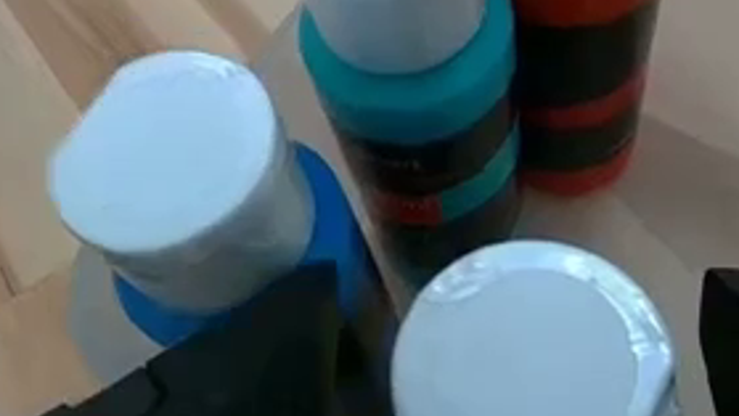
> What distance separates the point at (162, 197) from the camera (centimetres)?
9.8 centimetres
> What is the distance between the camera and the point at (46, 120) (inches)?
9.4 inches
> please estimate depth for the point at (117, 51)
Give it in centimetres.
24.4 centimetres
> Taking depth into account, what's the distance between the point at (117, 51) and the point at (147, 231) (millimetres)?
162 millimetres
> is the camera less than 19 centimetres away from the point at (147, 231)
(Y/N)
Y
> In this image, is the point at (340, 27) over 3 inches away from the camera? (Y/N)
Y
